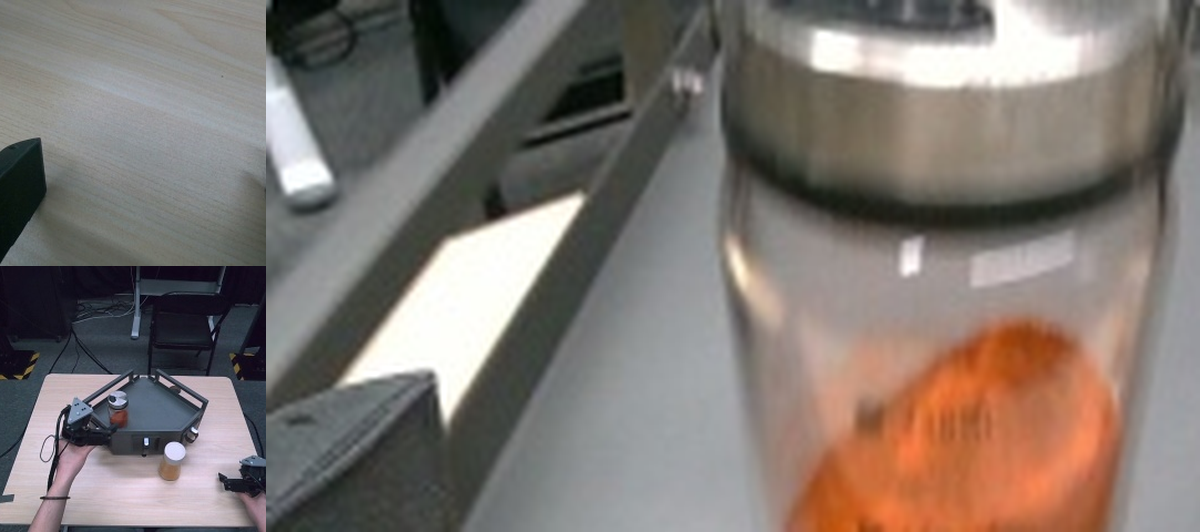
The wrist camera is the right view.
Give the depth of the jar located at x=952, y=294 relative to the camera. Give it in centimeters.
About 13.0 centimeters.
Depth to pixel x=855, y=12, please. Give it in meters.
Pixel x=855, y=12 sits about 0.133 meters away.
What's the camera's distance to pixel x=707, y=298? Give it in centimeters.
About 26.8 centimeters from the camera.
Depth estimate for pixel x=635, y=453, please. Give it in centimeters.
It's roughly 23.2 centimeters from the lens.
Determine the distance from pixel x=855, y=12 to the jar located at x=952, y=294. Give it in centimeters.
Just about 3.5 centimeters.
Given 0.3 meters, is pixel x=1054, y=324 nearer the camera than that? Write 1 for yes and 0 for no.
1
